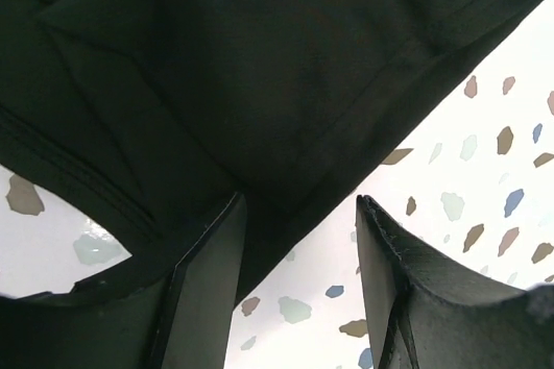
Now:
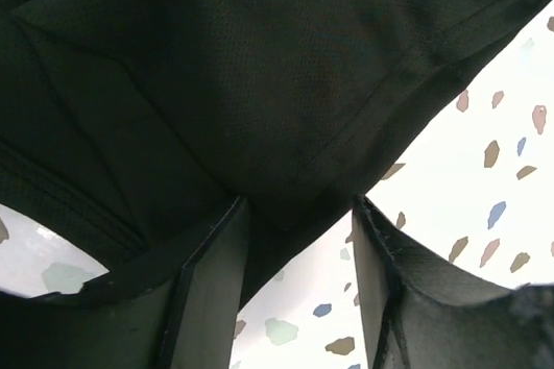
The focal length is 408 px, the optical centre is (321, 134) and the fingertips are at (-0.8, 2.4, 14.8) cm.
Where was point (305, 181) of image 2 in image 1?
[304, 167]
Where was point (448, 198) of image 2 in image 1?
[460, 184]
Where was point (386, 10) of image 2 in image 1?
[381, 4]
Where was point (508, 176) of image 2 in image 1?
[524, 164]
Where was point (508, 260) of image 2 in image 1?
[529, 250]
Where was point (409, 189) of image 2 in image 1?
[418, 174]
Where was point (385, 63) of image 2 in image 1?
[382, 54]
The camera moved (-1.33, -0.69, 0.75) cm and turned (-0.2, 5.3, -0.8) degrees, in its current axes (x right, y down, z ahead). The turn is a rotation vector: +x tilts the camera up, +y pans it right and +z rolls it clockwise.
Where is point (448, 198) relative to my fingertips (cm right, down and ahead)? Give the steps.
In image 1: (460, 184)
Lens distortion: small
With the camera's turn undone = (460, 184) rotated by (0.2, -5.3, 0.8) degrees = (418, 183)
Parallax in x = 418 - 448 = -30 px
Pixels from centre = 418 - 321 = 97 px
Depth = (focal length × move right - pixels from centre × move ahead) / parallax = (408 × (-1.33) - 97 × 0.75) / (-30) = (-542.64 - 72.75) / (-30) = -615.39 / (-30) = 20.5 cm
Right of the camera = (x - centre x) × depth / focal length = (448 - 321) × 20.5 / 408 = 6.4 cm
Down from the camera = (y - centre y) × depth / focal length = (198 - 134) × 20.5 / 408 = 3.2 cm
From the fingertips = (right, down, depth) - fingertips = (6.4, 3.2, 20.5) - (-0.8, 2.4, 14.8) = (7.2, 0.8, 5.7) cm
Would closing now pinch that exact spot? no
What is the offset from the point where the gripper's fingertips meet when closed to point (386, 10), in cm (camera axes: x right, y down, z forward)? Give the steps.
In image 1: (381, 4)
Lens distortion: small
With the camera's turn undone = (381, 4) rotated by (0.2, -5.3, 0.8) degrees = (345, 4)
Parallax in x = 345 - 386 = -41 px
Pixels from centre = 345 - 321 = 24 px
Depth = (focal length × move right - pixels from centre × move ahead) / parallax = (408 × (-1.33) - 24 × 0.75) / (-41) = (-542.64 - 18) / (-41) = -560.64 / (-41) = 13.7 cm
Right of the camera = (x - centre x) × depth / focal length = (386 - 321) × 13.7 / 408 = 2.2 cm
Down from the camera = (y - centre y) × depth / focal length = (10 - 134) × 13.7 / 408 = -4.2 cm
From the fingertips = (right, down, depth) - fingertips = (2.2, -4.2, 13.7) - (-0.8, 2.4, 14.8) = (3.0, -6.6, -1.1) cm
Would closing now pinch that exact spot? no
